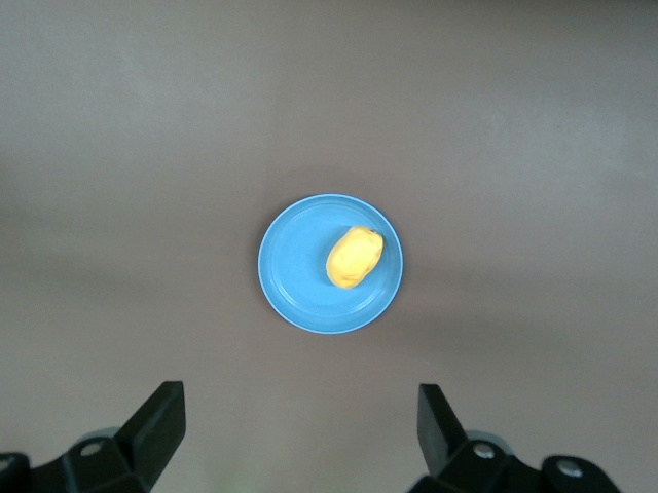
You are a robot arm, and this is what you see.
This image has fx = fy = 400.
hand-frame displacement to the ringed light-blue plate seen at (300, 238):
Left 3 cm, then up 3 cm, then forward 40 cm.
